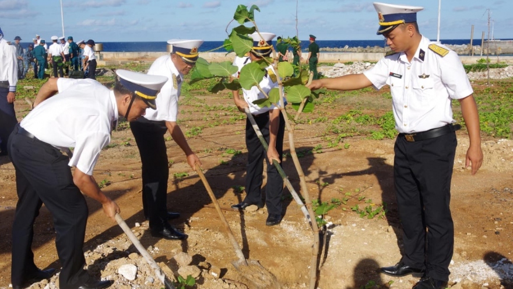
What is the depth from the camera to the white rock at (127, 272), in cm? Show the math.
Edge pixels: (117, 270), (137, 270)
True size across the view ≈ 14.8 cm
Apparent size = 137 - 117 = 20 px
Focal length ≈ 490 px
Distance from the camera = focal length · true size / apparent size = 490 · 14.8 / 20 = 362.6 cm
